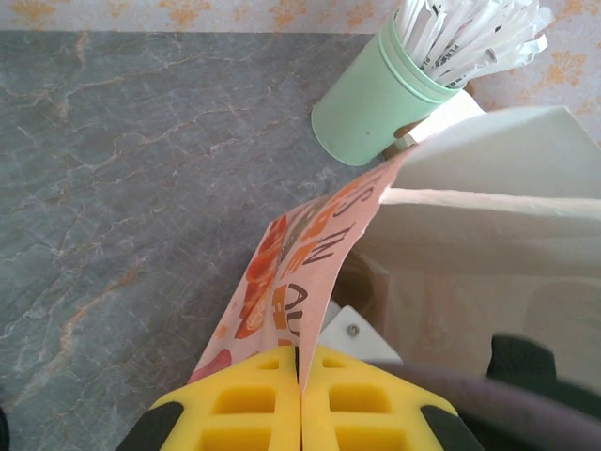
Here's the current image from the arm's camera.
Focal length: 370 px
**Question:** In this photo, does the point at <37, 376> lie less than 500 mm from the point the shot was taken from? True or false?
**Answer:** True.

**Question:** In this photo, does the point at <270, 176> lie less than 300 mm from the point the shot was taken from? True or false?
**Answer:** False.

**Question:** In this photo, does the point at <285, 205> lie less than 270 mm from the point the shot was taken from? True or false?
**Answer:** False.

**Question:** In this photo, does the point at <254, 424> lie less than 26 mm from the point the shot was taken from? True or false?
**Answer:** False.

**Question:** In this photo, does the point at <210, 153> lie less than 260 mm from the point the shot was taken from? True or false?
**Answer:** False.

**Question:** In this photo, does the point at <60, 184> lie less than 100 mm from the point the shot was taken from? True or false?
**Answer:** False.

